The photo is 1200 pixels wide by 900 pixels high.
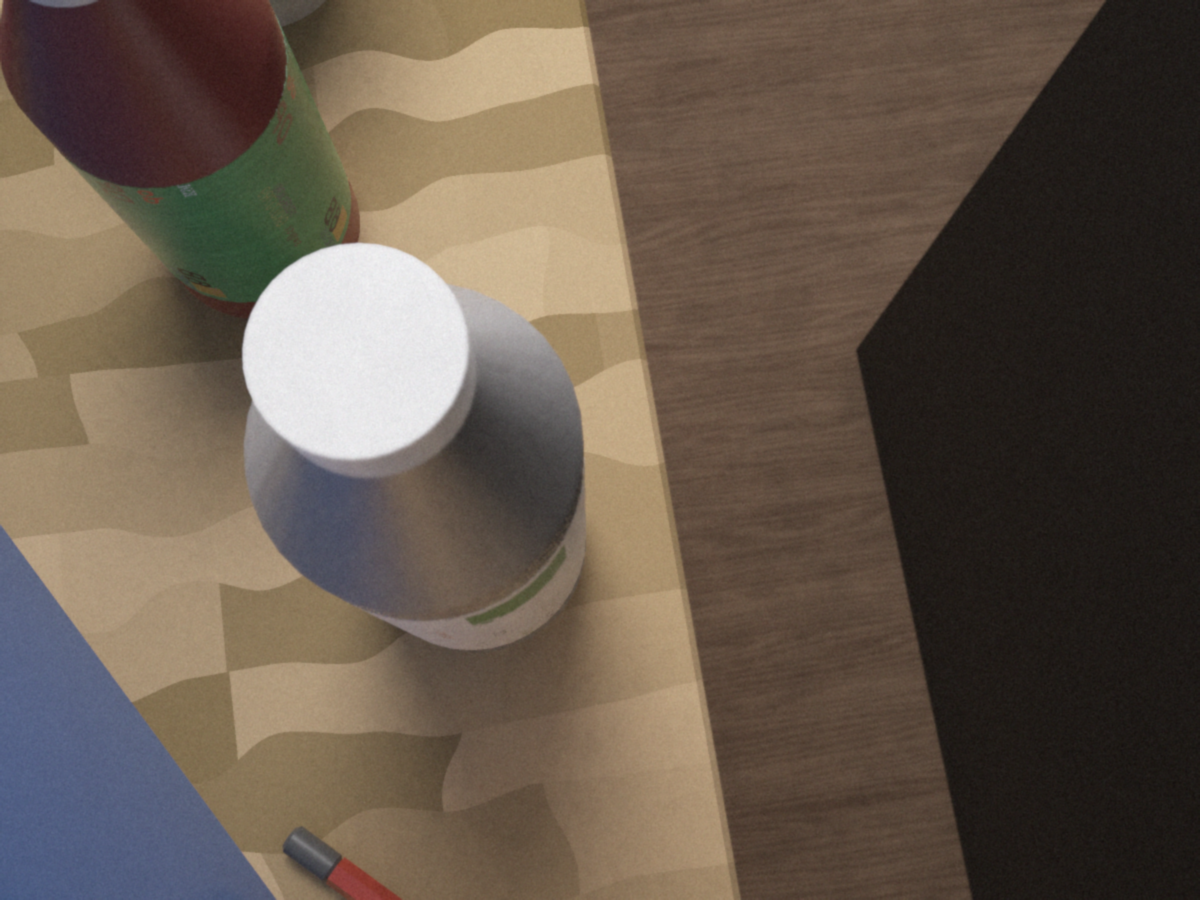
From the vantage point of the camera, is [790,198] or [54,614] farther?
[790,198]

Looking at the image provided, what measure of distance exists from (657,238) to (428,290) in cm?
116.4

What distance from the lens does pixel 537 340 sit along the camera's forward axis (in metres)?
0.22

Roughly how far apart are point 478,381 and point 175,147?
0.366 feet

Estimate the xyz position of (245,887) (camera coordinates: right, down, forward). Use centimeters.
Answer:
(-8.9, 11.0, 31.2)

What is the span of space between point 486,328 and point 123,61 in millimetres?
100

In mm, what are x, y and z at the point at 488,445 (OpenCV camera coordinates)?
(-17, -1, 192)

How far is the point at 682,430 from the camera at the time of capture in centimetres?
126.6

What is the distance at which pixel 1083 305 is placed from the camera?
2.443 feet

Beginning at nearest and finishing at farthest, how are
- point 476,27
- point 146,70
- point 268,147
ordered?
point 146,70, point 268,147, point 476,27

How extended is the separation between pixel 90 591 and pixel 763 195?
3.523 ft

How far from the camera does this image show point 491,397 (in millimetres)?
191

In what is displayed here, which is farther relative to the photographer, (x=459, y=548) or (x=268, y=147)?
(x=268, y=147)

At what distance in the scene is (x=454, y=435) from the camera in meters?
0.18

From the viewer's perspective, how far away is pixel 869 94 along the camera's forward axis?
53.07 inches

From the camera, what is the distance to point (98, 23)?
23.4cm

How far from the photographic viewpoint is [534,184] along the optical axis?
371 millimetres

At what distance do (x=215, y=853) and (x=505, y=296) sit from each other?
0.17 m

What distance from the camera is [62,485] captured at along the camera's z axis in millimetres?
350

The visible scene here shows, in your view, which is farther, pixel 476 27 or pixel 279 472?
pixel 476 27

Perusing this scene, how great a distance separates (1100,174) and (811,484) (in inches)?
23.32

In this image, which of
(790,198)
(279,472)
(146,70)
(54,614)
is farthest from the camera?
(790,198)

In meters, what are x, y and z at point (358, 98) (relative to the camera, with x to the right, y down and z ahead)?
(-0.073, -0.107, 0.376)
